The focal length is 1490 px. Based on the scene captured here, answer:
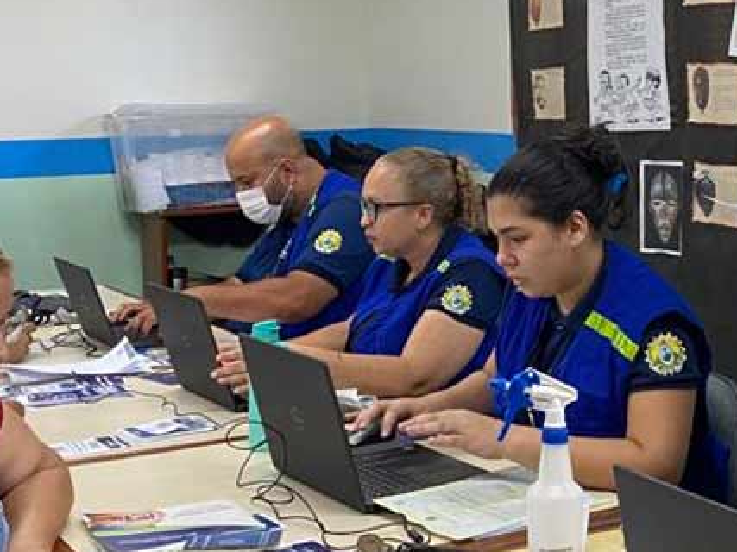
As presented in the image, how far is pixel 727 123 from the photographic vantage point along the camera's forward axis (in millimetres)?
4097

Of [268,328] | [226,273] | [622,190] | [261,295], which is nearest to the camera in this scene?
[622,190]

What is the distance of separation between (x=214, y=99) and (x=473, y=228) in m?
3.02

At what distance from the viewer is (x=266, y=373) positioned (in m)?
2.34

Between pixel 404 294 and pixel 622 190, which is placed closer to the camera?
pixel 622 190

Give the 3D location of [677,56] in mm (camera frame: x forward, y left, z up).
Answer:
(4285, -899, 642)

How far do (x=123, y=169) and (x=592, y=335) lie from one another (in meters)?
3.77

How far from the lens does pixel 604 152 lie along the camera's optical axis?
96.0 inches

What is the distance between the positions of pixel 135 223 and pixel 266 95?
76 centimetres

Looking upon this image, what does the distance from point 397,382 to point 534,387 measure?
1.15 metres

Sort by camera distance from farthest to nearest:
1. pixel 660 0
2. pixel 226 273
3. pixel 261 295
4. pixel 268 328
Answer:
1. pixel 226 273
2. pixel 660 0
3. pixel 261 295
4. pixel 268 328

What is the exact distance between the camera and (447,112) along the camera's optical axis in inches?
224

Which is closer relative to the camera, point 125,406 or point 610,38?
point 125,406

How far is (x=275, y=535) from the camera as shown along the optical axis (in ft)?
6.77

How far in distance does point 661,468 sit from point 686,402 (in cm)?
12

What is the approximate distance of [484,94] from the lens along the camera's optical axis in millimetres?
5396

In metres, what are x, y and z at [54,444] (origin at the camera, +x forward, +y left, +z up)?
(2.71, 0.55, -0.30)

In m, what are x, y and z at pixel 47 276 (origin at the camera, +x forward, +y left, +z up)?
(5.73, 1.19, 0.00)

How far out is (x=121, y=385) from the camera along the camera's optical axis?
3.25 metres

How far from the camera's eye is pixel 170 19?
5.96 metres

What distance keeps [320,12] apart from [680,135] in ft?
7.60

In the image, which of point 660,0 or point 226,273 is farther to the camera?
point 226,273

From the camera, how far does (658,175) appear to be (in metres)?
4.40
